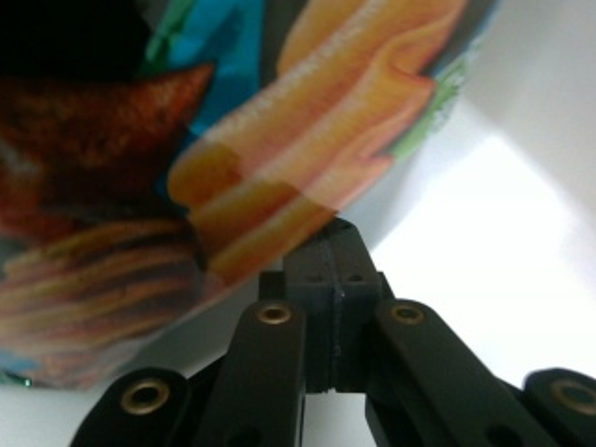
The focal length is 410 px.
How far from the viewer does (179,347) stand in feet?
0.315

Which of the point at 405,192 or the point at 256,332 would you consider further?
the point at 405,192

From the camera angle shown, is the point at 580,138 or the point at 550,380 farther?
the point at 580,138

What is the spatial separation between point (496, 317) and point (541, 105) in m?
0.071

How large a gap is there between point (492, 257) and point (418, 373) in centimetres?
9.5

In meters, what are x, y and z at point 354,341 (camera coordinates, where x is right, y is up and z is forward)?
(0.011, -0.023, 0.079)

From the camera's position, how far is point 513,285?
0.136 meters

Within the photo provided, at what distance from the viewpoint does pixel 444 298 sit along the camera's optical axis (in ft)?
0.430

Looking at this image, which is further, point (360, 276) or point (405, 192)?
point (405, 192)

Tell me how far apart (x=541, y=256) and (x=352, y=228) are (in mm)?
82

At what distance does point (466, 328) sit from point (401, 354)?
0.076m

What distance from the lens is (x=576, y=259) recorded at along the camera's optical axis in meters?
0.143

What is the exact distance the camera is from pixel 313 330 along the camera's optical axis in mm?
79

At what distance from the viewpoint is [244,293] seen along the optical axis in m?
0.108

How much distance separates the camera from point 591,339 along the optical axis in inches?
5.24

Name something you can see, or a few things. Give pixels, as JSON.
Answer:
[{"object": "crinkled foil", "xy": [256, 168]}]

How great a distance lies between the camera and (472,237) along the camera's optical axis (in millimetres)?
141

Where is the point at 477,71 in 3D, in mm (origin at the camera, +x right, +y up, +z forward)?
(64, 54, 147)
